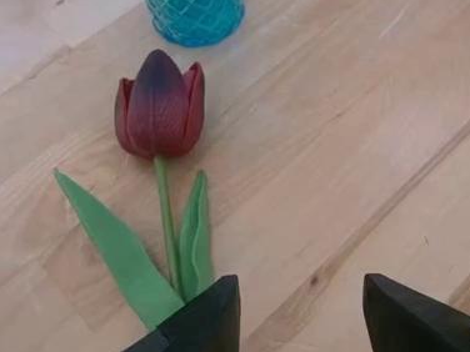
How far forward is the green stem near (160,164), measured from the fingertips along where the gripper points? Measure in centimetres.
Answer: ~10 cm
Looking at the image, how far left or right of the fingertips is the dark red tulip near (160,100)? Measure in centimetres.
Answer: Left 5 cm
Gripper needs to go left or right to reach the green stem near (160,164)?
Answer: Left
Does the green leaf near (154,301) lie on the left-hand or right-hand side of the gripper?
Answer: Left
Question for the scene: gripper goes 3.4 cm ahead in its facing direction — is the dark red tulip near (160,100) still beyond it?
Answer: Yes
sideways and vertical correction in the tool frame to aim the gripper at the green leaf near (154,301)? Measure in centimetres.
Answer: Left 5 cm, down 3 cm
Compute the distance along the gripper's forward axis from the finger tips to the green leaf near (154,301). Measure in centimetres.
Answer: ~5 cm
